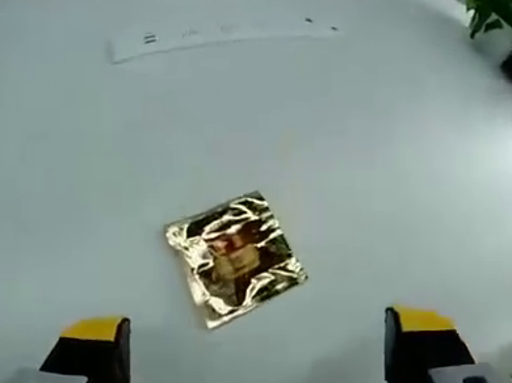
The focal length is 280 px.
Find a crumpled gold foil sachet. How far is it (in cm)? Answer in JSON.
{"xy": [234, 259], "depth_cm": 15.7}
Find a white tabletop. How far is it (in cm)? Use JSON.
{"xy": [24, 173], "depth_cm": 15.9}
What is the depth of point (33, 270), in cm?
13.0
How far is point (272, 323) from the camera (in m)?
0.142
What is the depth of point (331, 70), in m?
0.266
